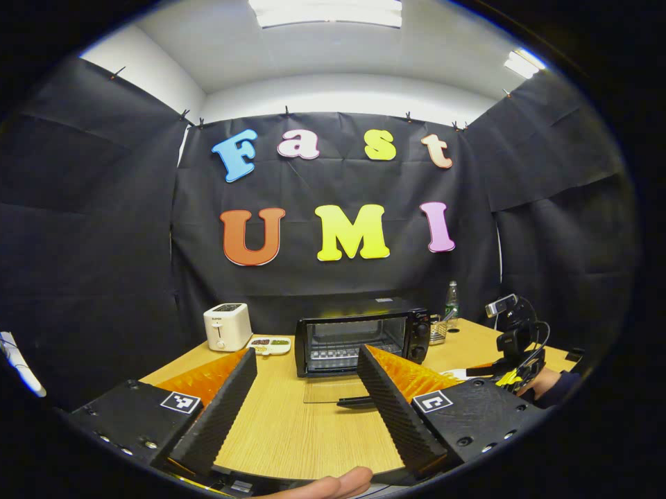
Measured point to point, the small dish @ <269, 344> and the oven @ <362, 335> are 13in apart.
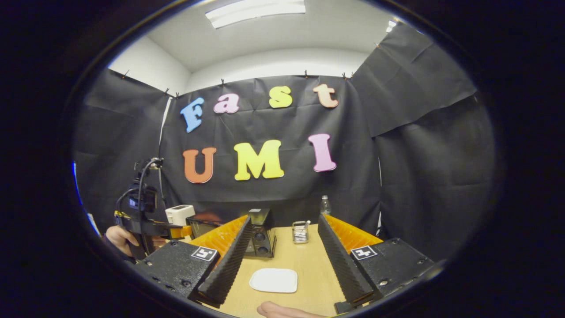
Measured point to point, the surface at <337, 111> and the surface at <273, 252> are 47in apart.
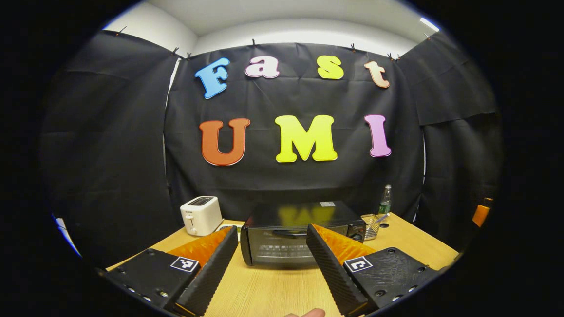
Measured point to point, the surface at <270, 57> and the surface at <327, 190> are 41in apart.
